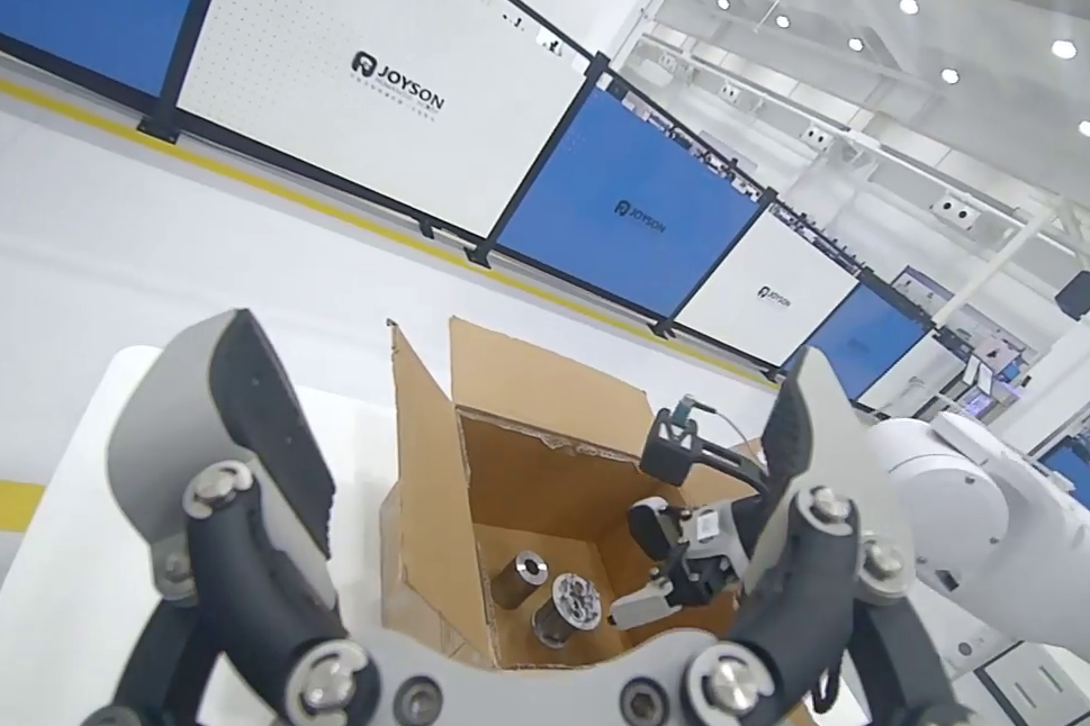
Q1. Image-space vertical direction needed to move the brown cardboard box at (532, 455) onto the metal cylinder at (571, 608): up or down?
A1. down

Q2. Is the metal cylinder at (571, 608) narrow enough to fit in the gripper, which opens to 0.087 m?
A2. yes

